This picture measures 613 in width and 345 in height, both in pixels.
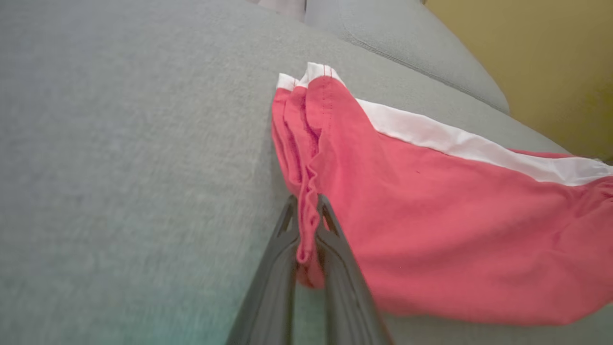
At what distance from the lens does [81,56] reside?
0.451ft

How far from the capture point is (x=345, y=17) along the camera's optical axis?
542 mm

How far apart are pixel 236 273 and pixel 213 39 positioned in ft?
0.625

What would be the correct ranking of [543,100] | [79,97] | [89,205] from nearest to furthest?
[89,205]
[79,97]
[543,100]

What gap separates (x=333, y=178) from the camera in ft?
0.460

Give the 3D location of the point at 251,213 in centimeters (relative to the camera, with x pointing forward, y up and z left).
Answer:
(12.1, -1.6, 2.8)

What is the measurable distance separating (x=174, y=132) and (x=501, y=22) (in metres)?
1.122

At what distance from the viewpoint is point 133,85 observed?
0.453ft

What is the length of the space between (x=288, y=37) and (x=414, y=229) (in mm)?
232

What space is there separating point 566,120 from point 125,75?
889mm

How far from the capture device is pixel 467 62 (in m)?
0.632

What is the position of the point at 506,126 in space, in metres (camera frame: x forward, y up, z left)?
(0.352, 0.087, -0.310)

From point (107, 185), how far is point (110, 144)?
0.023 m

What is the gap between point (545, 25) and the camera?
0.630 m

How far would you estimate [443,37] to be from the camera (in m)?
0.662

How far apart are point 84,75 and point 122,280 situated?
12.3cm

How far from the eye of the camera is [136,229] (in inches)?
3.94

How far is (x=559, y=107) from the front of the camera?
0.567 metres

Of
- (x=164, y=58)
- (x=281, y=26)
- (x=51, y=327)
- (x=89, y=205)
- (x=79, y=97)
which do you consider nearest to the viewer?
(x=51, y=327)

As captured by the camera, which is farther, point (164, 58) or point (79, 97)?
point (164, 58)

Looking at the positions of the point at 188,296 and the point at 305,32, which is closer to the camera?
the point at 188,296

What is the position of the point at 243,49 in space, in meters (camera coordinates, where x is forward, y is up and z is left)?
(0.200, 0.115, 0.054)

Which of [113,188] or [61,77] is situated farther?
[61,77]
